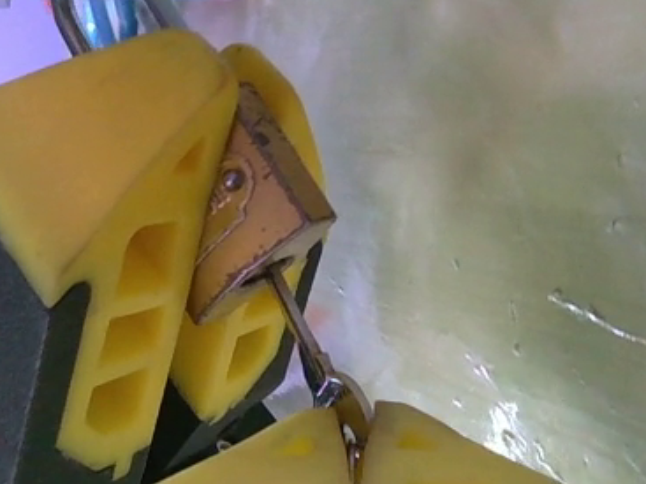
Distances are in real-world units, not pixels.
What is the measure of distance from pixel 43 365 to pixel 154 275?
0.019 metres

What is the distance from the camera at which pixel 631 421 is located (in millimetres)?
92

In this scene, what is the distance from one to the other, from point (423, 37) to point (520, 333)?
53mm

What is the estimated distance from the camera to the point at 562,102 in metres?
0.092

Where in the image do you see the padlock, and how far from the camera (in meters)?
(257, 215), 0.097 meters

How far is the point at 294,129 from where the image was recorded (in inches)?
4.23

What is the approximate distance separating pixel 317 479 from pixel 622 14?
6.5 cm

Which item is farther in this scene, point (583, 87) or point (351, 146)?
point (351, 146)

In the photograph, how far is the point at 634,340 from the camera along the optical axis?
89mm

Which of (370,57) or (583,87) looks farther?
(370,57)

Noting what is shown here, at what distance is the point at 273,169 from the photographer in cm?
9.5

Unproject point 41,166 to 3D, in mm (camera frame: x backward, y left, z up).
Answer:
(-88, 36, 10)

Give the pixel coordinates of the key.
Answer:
(310, 342)

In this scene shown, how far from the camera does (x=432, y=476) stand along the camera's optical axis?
0.243ft

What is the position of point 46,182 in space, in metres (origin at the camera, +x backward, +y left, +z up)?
(-0.087, 0.035, 0.008)

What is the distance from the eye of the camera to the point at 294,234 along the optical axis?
0.095 metres

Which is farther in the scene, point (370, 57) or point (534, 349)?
point (370, 57)

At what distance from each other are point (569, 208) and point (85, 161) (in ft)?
0.214

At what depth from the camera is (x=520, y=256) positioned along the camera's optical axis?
10.6cm
